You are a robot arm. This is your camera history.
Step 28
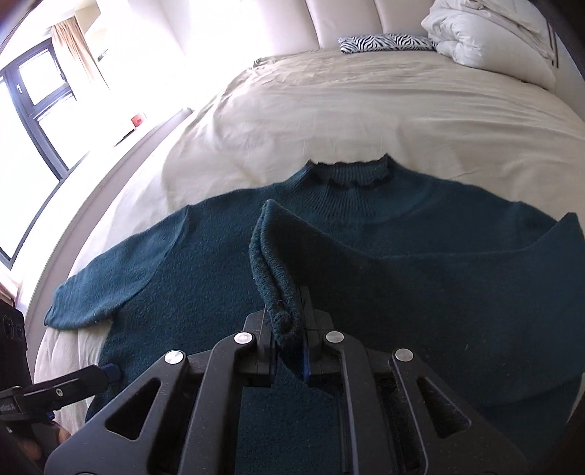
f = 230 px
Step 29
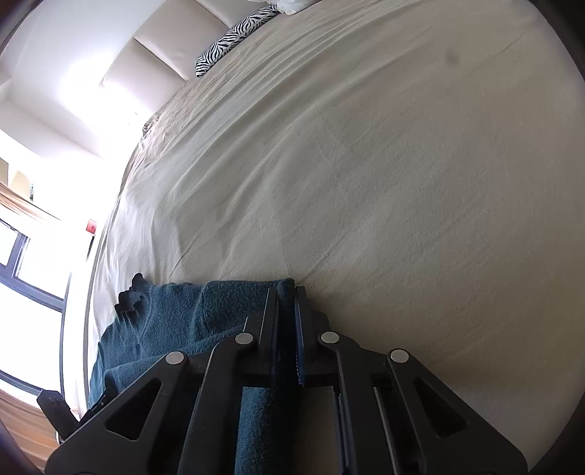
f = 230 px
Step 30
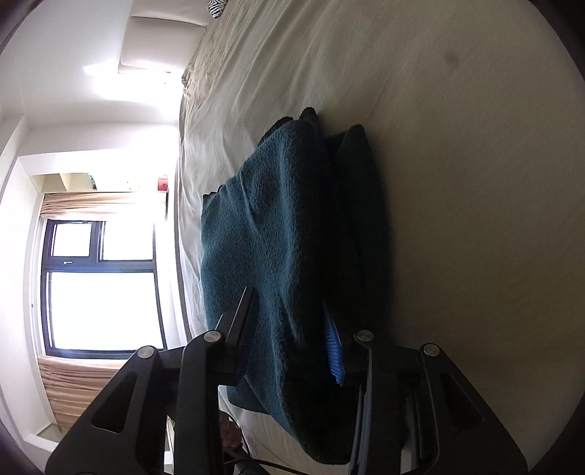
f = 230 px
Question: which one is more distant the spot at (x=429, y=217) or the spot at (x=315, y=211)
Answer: That's the spot at (x=315, y=211).

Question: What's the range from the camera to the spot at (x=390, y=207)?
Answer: About 13.0 centimeters.

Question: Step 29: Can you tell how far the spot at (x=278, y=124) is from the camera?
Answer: Around 19.6 centimeters.

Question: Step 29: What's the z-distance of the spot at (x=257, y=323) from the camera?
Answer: Estimated at 9.6 centimeters.

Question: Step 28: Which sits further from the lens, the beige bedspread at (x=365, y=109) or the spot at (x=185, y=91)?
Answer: The spot at (x=185, y=91).

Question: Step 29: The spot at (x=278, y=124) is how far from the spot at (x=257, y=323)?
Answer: 17.6 centimeters

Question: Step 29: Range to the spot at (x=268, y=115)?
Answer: 21.1 centimeters from the camera.

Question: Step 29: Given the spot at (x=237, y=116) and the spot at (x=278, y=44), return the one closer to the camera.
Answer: Looks like the spot at (x=237, y=116).

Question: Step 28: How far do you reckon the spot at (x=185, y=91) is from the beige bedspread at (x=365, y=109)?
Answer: Estimated: 198.3 centimeters.

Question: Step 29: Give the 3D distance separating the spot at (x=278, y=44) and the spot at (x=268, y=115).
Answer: They're about 28.8 centimeters apart.

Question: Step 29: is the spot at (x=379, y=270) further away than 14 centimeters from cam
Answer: No

